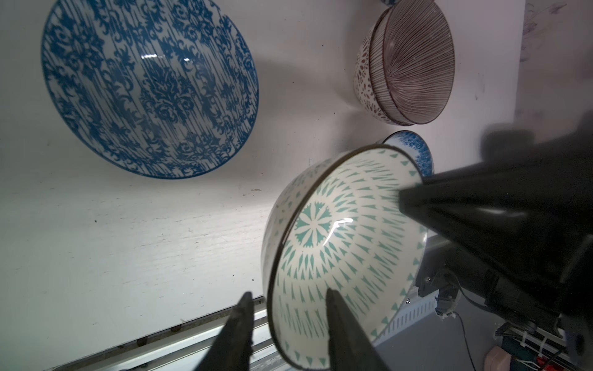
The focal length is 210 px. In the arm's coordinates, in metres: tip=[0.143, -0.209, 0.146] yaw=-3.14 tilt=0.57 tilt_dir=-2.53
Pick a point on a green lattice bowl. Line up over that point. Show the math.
Green lattice bowl: at (340, 238)
Going straight down, the gripper lands at: (232, 215)
Offset right in the picture ~ 0.064 m
Offset up in the picture ~ 0.000 m
Picture right, in the arm's axes = (cos(yaw), sin(yaw)) = (cos(-3.14), sin(-3.14)) = (-1.000, -0.002)
Picture up, in the arm's axes = (-sin(yaw), cos(yaw)) = (0.002, -1.000)
Move = offset right * picture right + offset up * picture up = 0.064 * (-1.000, -0.002) + 0.000 * (0.002, -1.000) = (-0.064, 0.000) m
Target = tip + move = (0.143, -0.209) + (-0.064, 0.000) = (0.079, -0.209) m
Length of the move = sqrt((-0.064)**2 + 0.000**2) = 0.064 m
Already lined up (within 0.02 m)? 0.064 >= 0.02, so no
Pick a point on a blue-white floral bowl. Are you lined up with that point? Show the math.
Blue-white floral bowl: at (404, 139)
Going straight down, the gripper lands at: (232, 215)
Offset right in the picture ~ 0.193 m
Offset up in the picture ~ 0.074 m
Picture right, in the arm's axes = (cos(yaw), sin(yaw)) = (cos(-3.14), sin(-3.14)) = (-1.000, -0.002)
Picture up, in the arm's axes = (-sin(yaw), cos(yaw)) = (0.002, -1.000)
Move = offset right * picture right + offset up * picture up = 0.193 * (-1.000, -0.002) + 0.074 * (0.002, -1.000) = (-0.193, -0.074) m
Target = tip + move = (0.143, -0.209) + (-0.193, -0.074) = (-0.050, -0.283) m
Length of the move = sqrt((-0.193)**2 + (-0.074)**2) = 0.207 m
Lined up (within 0.02 m)? 0.207 >= 0.02, so no
